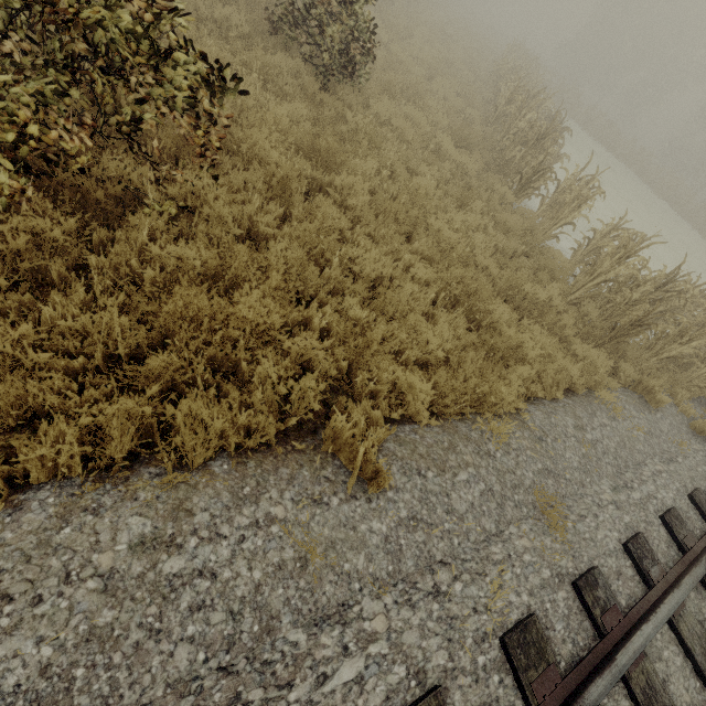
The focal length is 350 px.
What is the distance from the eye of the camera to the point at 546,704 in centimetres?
237

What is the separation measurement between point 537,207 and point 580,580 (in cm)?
1183

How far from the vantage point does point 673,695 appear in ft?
9.72

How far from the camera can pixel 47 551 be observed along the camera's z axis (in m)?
1.88

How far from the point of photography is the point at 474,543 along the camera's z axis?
10.0 feet

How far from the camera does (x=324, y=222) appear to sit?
16.9 feet

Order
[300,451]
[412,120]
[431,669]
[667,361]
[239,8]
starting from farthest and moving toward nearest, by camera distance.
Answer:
[412,120]
[667,361]
[239,8]
[300,451]
[431,669]

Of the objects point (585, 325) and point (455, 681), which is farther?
point (585, 325)

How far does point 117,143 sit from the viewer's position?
12.8 ft

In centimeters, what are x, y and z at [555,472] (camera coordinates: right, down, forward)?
(231, 136, 402)

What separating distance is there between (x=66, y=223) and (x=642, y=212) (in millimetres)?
32965

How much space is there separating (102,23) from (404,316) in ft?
12.9

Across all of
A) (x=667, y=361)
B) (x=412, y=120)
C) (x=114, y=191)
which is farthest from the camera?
(x=412, y=120)

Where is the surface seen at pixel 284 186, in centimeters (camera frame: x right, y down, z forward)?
(-96, -230, 489)

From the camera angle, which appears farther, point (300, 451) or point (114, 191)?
point (114, 191)

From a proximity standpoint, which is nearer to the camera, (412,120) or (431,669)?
(431,669)

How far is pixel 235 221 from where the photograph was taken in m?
4.28

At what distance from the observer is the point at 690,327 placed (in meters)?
6.55

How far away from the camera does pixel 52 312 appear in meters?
2.68

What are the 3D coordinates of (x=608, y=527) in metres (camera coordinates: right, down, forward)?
(2.70, 1.85, 3.73)

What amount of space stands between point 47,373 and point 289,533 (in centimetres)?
201
